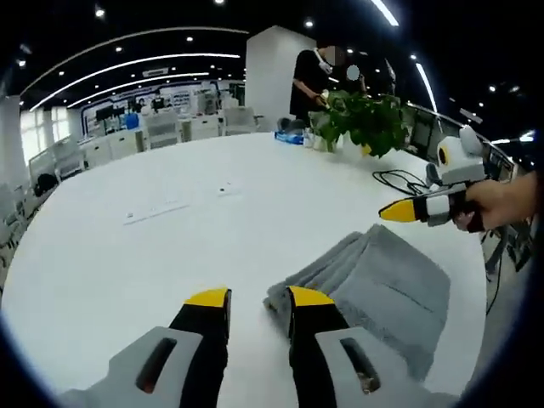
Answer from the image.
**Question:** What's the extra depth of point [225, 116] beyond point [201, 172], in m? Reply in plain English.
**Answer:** The extra depth of point [225, 116] over point [201, 172] is 1.90 meters.

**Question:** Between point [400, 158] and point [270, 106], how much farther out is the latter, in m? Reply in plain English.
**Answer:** The depth gap between point [400, 158] and the farther point [270, 106] is 2.00 meters.

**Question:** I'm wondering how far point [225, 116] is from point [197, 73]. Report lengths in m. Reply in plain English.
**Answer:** Measured point to point, point [197, 73] and point [225, 116] are 3.90 meters apart.

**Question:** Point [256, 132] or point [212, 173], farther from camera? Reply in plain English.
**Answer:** When point [256, 132] and point [212, 173] are compared by camera distance, the farther is point [256, 132].

